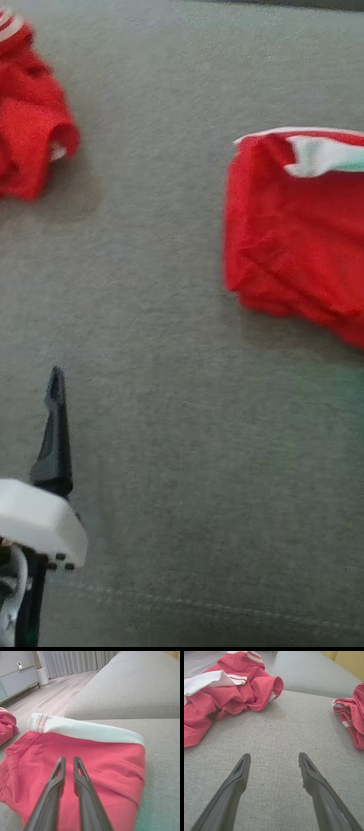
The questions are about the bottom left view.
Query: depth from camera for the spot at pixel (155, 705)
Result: About 0.435 meters.
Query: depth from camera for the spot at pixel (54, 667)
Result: About 3.573 meters.
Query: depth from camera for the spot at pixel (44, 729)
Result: About 0.135 meters.
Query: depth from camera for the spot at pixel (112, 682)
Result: About 0.601 meters.
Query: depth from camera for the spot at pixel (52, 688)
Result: About 2.657 meters.
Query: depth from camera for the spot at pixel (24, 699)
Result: About 2.339 meters.
